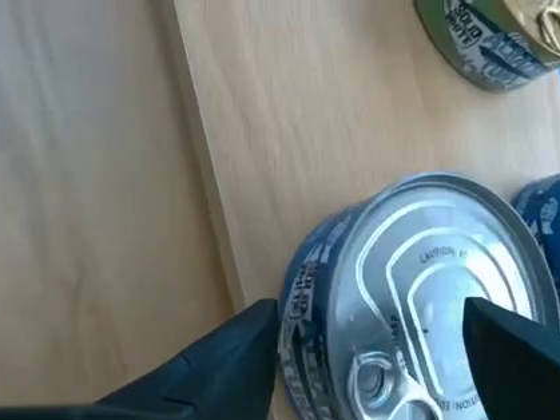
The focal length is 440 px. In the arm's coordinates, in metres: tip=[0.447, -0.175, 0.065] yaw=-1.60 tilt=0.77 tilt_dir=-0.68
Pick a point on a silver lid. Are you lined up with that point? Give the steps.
Silver lid: at (420, 308)
Going straight down, the gripper lands at: (378, 315)
Offset right in the image ≈ 0.009 m
Offset up in the image ≈ 0.001 m
Image right, in the arm's axes = (cos(yaw), sin(yaw)) = (cos(-1.60), sin(-1.60)) = (-0.029, -1.000)
Image up, in the arm's axes = (-sin(yaw), cos(yaw)) = (1.000, -0.029)
Move = offset right · image right + offset up · image up = 0.009 · (-0.029, -1.000) + 0.001 · (1.000, -0.029) = (0.001, -0.009) m
Goal = tip + move = (0.447, -0.175) + (0.001, -0.009) = (0.448, -0.184) m
Distance to move = √(0.001² + (-0.009)²) = 0.009 m
Lined up (within 0.02 m)? 0.009 < 0.02, so yes
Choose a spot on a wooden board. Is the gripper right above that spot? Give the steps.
Wooden board: at (341, 121)
Going straight down, the gripper lands at: (378, 315)
Offset right in the image ≈ 0.004 m
Offset up in the image ≈ 0.066 m
Image right, in the arm's axes = (cos(yaw), sin(yaw)) = (cos(-1.60), sin(-1.60)) = (-0.029, -1.000)
Image up, in the arm's axes = (-sin(yaw), cos(yaw)) = (1.000, -0.029)
Move = offset right · image right + offset up · image up = 0.004 · (-0.029, -1.000) + 0.066 · (1.000, -0.029) = (0.066, -0.006) m
Goal = tip + move = (0.447, -0.175) + (0.066, -0.006) = (0.513, -0.181) m
Distance to move = √(0.066² + (-0.006)²) = 0.066 m
Lined up (within 0.02 m)? 0.066 ≥ 0.02, so no
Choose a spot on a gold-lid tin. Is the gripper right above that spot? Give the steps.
Gold-lid tin: at (508, 32)
Going straight down, the gripper lands at: (378, 315)
Offset right in the image ≈ 0.059 m
Offset up in the image ≈ 0.105 m
Image right, in the arm's axes = (cos(yaw), sin(yaw)) = (cos(-1.60), sin(-1.60)) = (-0.029, -1.000)
Image up, in the arm's axes = (-sin(yaw), cos(yaw)) = (1.000, -0.029)
Move = offset right · image right + offset up · image up = 0.059 · (-0.029, -1.000) + 0.105 · (1.000, -0.029) = (0.103, -0.062) m
Goal = tip + move = (0.447, -0.175) + (0.103, -0.062) = (0.550, -0.237) m
Distance to move = √(0.103² + (-0.062)²) = 0.120 m
Lined up (within 0.02 m)? 0.120 ≥ 0.02, so no
